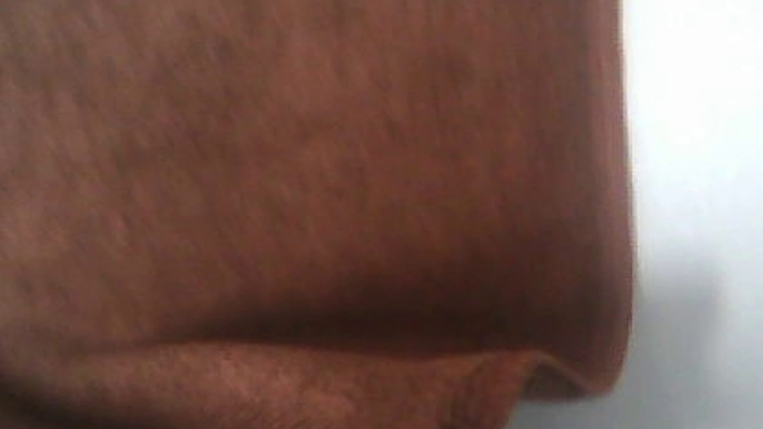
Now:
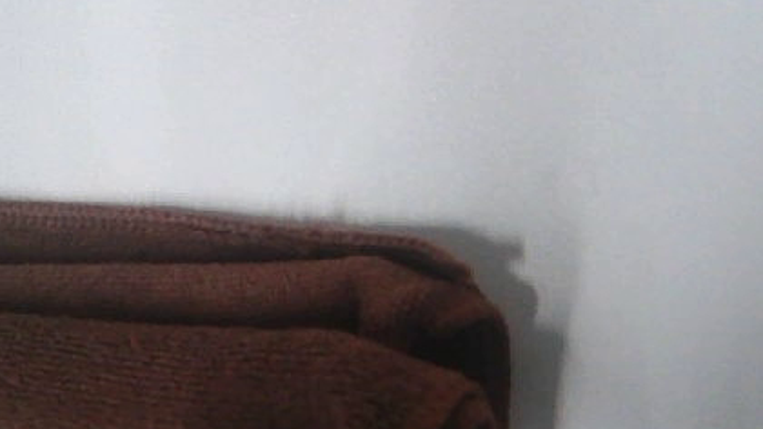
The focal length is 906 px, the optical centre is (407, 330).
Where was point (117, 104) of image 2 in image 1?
out of view
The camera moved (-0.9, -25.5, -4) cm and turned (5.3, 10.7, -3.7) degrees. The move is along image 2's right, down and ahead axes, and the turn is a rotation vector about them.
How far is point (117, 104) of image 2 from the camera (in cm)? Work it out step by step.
Same point in image 1: out of view, so can't triangulate
Estimated depth ≈ 19.5 cm
